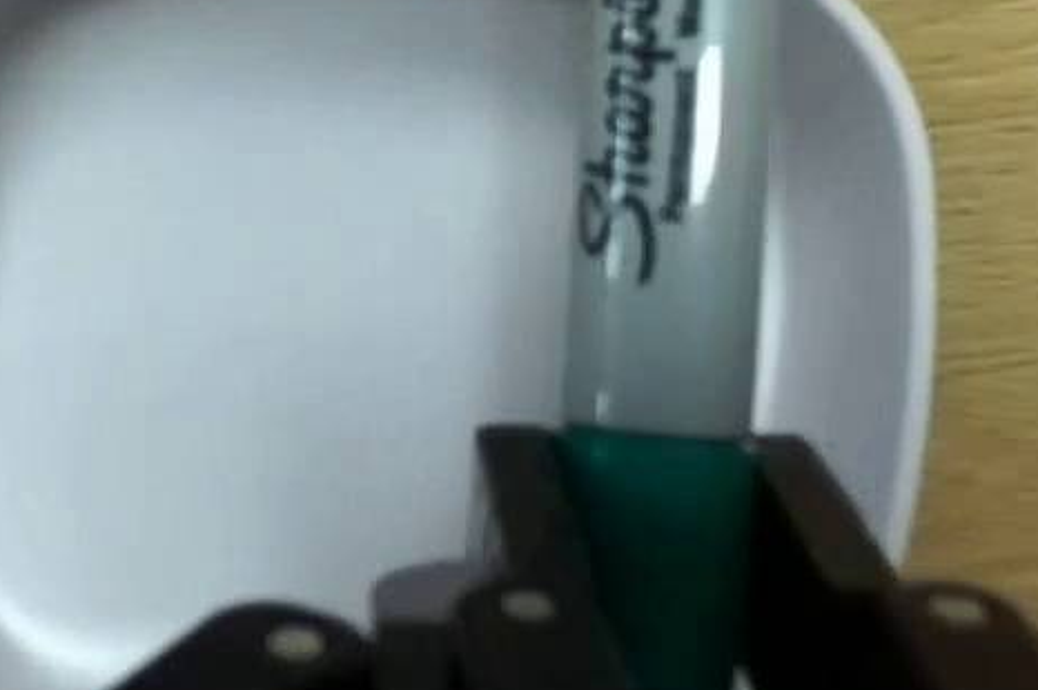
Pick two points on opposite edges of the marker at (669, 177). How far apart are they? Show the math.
Actual size ≈ 1.8 cm
Endpoints: (580, 173), (766, 183)
Apparent size = √((766 - 580)² + (183 - 173)²) = 186 px
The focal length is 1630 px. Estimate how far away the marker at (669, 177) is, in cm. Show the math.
Distance from the camera = focal length · actual size / apparent size = 1630 · 1.8 / 186 = 15.8 cm
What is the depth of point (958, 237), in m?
0.315
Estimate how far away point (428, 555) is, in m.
0.329
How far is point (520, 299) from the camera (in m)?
0.315
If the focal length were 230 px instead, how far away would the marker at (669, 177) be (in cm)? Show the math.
Distance from the camera = focal length · actual size / apparent size = 230 · 1.8 / 186 = 2.2 cm
